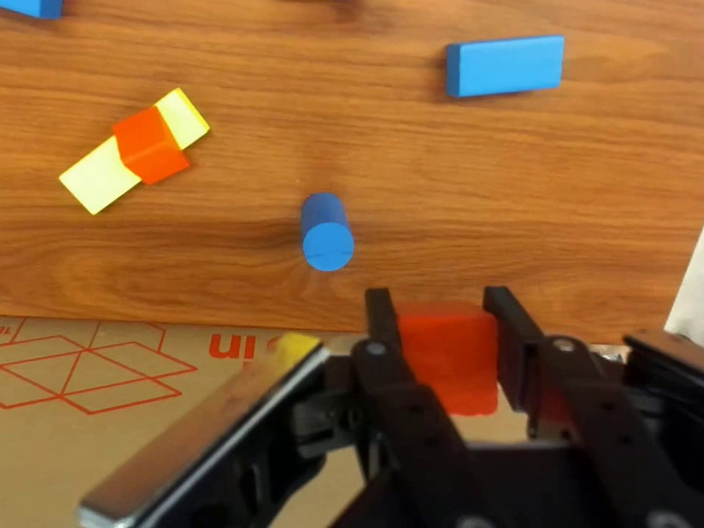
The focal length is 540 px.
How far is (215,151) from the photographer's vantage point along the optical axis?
0.331 metres

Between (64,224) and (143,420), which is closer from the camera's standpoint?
(143,420)

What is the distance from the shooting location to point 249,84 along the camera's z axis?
31.7cm

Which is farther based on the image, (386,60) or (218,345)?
(218,345)

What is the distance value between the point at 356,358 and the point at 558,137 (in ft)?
0.905

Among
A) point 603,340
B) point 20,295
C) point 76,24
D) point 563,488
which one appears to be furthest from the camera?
point 603,340

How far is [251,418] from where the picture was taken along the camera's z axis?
10.0cm

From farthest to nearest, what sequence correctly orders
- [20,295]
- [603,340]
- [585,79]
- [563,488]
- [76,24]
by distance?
[603,340]
[20,295]
[585,79]
[76,24]
[563,488]

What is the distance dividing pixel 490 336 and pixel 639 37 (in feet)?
0.872

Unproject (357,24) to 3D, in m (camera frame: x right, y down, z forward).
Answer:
(0.003, -0.137, 0.309)

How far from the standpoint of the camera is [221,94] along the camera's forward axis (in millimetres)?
318

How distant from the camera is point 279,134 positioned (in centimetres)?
33.0

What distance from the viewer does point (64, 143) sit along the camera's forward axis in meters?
0.322

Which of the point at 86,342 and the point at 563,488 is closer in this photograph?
the point at 563,488

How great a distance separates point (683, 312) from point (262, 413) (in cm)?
144.7

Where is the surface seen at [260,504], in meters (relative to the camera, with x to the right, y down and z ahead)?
(-0.017, 0.045, 0.100)

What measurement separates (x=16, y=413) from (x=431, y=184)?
0.284 meters

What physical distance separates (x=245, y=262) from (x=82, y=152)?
11.8cm

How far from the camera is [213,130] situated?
326mm

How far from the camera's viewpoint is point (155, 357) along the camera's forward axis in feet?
1.202

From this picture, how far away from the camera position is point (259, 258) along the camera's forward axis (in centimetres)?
36.0

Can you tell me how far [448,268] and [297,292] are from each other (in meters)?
0.106

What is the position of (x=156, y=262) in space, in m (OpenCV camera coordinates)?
(-0.129, -0.001, 0.356)
